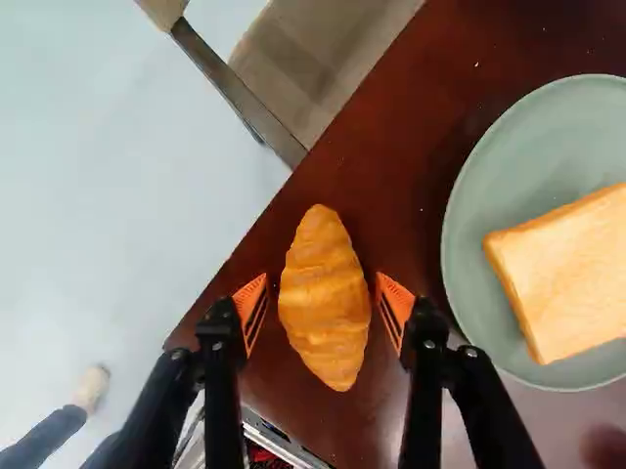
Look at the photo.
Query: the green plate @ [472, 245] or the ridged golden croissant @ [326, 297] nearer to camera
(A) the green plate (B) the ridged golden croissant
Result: (B) the ridged golden croissant
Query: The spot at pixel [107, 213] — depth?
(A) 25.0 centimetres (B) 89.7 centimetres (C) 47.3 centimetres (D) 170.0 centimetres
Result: (B) 89.7 centimetres
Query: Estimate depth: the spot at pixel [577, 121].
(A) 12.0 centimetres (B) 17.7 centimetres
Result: (B) 17.7 centimetres
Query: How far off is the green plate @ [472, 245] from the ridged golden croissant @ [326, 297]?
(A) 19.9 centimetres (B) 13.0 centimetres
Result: (B) 13.0 centimetres
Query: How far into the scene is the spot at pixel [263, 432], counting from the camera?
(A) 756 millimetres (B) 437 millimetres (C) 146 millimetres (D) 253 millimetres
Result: (B) 437 millimetres
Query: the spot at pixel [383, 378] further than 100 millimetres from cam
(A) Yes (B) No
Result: (A) Yes
